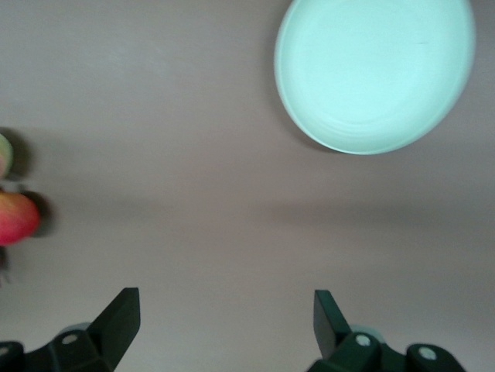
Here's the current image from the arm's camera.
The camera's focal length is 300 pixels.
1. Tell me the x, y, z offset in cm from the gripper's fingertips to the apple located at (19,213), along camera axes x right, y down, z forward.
(-32.1, -2.2, 26.3)
